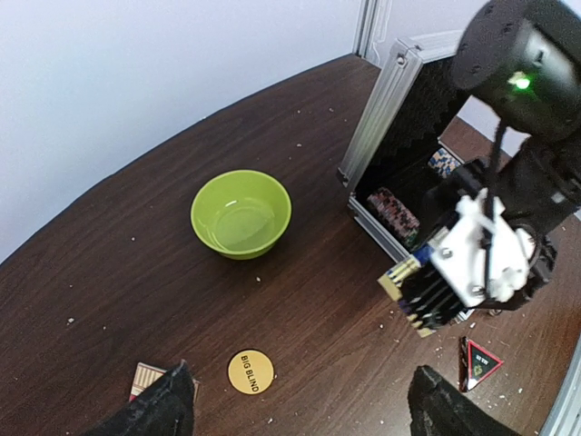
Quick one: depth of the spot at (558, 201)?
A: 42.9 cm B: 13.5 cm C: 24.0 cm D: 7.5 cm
B
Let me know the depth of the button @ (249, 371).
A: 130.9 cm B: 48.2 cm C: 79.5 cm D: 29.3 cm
D
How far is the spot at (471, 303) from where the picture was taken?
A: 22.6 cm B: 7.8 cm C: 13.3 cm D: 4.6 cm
C
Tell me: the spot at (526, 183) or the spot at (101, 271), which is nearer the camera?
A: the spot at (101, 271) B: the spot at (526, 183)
B
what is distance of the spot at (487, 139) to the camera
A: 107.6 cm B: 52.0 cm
B
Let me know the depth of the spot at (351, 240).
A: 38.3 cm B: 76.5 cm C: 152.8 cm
A
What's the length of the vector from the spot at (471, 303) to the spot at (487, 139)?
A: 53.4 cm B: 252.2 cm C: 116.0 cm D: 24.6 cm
A
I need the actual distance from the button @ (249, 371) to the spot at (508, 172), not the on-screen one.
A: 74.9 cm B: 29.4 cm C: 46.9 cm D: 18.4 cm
B
